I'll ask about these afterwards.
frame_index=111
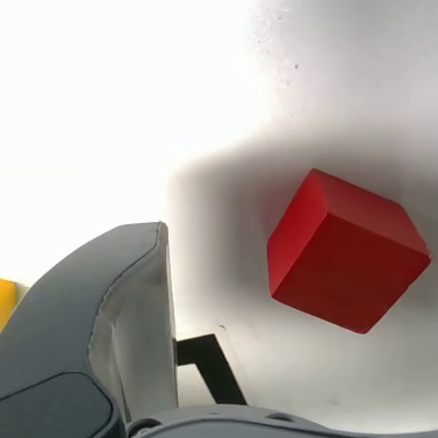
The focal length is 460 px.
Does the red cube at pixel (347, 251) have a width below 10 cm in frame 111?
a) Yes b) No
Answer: a)
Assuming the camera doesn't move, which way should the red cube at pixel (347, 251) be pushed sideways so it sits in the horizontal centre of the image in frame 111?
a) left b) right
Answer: a)
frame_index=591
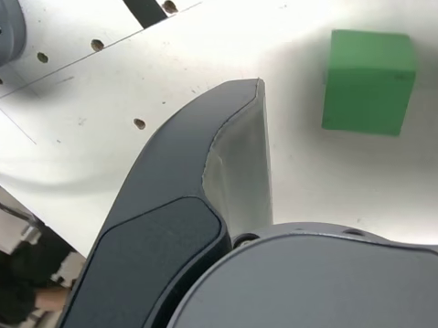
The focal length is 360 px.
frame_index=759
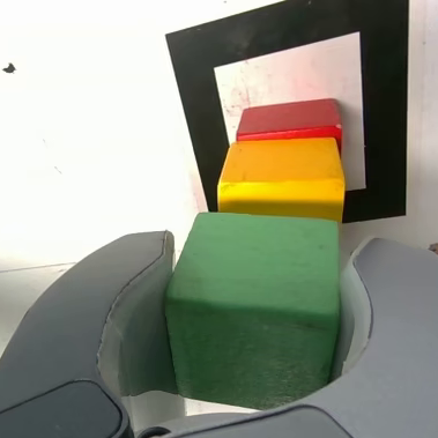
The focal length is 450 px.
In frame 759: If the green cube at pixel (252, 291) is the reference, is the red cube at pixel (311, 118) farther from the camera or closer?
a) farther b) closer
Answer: a)
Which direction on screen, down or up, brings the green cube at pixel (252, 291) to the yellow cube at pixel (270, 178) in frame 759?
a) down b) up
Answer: b)
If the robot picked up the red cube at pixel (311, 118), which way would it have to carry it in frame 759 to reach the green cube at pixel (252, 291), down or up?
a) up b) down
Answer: b)
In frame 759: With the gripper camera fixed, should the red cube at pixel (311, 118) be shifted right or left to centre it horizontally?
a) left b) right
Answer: a)
